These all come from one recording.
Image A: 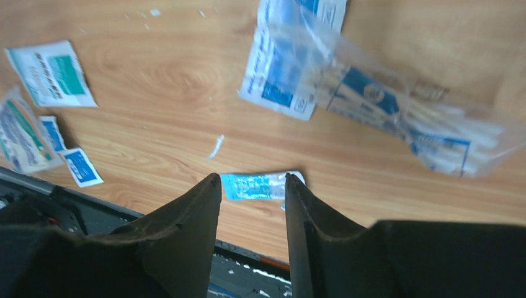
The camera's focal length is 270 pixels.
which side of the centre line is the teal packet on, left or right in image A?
Left
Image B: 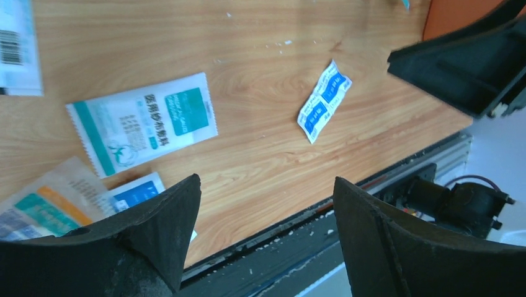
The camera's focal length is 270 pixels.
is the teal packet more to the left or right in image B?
Left
